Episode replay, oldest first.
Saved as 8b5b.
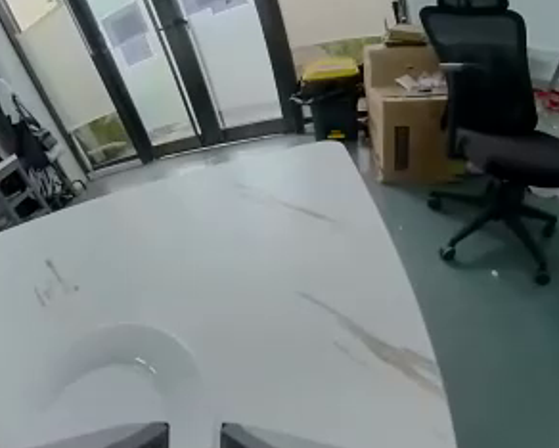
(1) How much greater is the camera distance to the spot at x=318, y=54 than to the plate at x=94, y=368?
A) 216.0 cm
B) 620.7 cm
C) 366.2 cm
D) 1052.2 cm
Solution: A
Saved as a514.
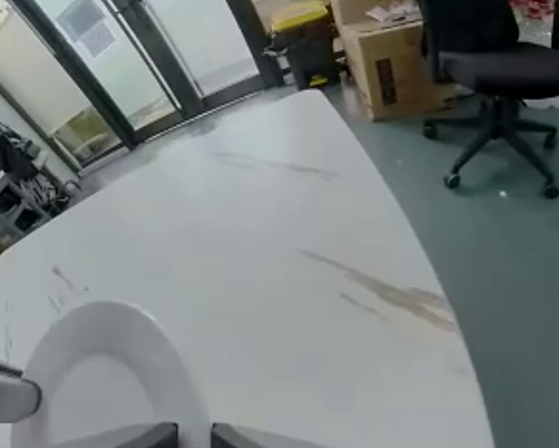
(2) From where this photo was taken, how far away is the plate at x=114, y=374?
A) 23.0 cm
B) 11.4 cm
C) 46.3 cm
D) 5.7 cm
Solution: B
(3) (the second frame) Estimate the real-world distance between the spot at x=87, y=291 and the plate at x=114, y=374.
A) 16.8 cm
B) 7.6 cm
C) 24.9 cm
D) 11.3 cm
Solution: A
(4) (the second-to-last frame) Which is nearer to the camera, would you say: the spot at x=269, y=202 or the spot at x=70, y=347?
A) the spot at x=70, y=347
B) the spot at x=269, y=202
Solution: A
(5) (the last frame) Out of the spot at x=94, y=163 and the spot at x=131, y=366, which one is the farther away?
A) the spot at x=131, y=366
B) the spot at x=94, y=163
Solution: B
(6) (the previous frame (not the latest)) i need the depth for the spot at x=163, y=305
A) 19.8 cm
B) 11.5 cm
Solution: A
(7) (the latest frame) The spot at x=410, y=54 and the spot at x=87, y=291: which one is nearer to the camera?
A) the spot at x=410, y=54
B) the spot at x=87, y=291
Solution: B
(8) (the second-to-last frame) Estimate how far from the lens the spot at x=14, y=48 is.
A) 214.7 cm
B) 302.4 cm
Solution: A
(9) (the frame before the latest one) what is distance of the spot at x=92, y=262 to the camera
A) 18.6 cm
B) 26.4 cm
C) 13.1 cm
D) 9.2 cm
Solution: B
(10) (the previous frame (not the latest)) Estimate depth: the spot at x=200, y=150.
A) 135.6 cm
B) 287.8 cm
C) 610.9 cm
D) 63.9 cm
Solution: B
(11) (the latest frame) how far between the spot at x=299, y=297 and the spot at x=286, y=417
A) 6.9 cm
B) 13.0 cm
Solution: A
